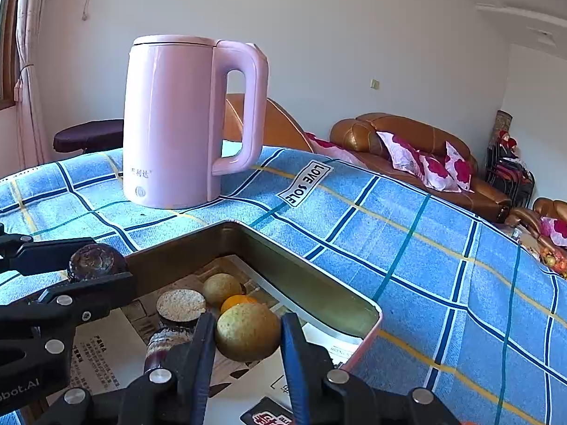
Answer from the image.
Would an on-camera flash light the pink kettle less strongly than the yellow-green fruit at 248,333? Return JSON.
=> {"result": "yes"}
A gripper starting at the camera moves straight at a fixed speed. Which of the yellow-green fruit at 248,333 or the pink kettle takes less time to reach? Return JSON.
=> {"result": "the yellow-green fruit"}
